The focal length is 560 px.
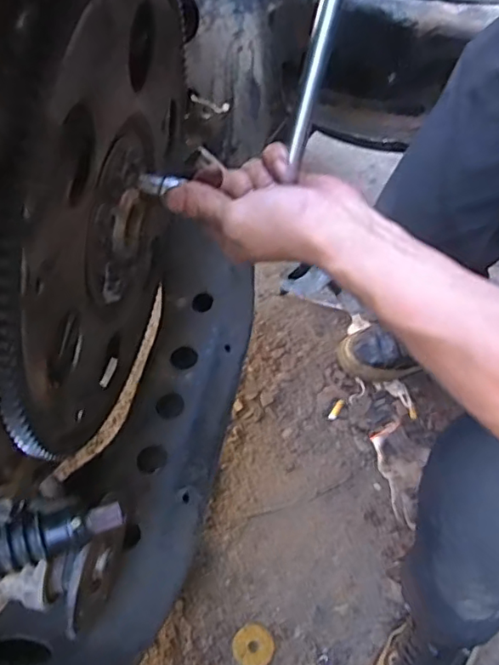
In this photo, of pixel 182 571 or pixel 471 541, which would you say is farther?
pixel 182 571

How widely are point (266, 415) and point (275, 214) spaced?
663mm

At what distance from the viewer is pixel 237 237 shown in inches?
14.96

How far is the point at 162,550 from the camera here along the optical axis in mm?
522

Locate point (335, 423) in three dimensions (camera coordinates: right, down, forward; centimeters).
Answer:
(15.0, 16.4, 97.6)

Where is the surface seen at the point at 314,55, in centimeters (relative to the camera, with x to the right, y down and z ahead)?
(4.3, -17.9, 38.4)

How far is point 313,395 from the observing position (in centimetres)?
100.4

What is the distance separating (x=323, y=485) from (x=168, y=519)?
43.5 centimetres

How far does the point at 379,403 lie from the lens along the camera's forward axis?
99.0cm

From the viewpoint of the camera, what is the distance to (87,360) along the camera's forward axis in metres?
0.374

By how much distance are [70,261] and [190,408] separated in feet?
1.059

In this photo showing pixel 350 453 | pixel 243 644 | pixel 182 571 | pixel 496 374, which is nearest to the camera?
pixel 496 374

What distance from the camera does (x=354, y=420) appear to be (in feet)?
3.195

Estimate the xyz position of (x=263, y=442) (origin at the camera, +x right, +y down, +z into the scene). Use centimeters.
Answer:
(2.5, 19.4, 96.1)

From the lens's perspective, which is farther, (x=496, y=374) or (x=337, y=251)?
(x=337, y=251)

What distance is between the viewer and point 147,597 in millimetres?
493

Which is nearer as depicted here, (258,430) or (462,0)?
(462,0)

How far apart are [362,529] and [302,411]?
8.87 inches

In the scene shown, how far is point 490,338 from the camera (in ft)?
1.026

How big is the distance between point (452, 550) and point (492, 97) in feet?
1.299

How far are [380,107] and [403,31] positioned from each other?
0.177m

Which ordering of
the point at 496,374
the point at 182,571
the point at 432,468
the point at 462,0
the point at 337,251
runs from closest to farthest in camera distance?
1. the point at 496,374
2. the point at 337,251
3. the point at 432,468
4. the point at 182,571
5. the point at 462,0

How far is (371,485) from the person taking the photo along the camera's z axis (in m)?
0.921
